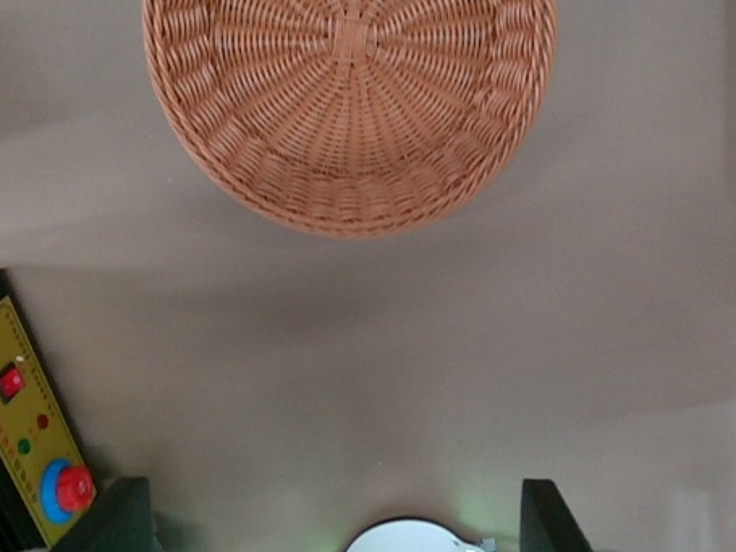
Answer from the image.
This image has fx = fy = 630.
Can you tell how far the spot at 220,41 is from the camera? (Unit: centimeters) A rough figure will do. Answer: 49 cm, roughly.
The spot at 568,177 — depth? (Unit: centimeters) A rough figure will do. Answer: Estimated at 55 cm.
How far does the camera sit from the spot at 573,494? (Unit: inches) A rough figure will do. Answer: Its depth is about 27 in.
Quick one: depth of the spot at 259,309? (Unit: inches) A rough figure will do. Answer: Approximately 23 in.
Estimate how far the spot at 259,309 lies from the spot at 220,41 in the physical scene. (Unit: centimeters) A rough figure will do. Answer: About 24 cm apart.
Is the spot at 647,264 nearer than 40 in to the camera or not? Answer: Yes.
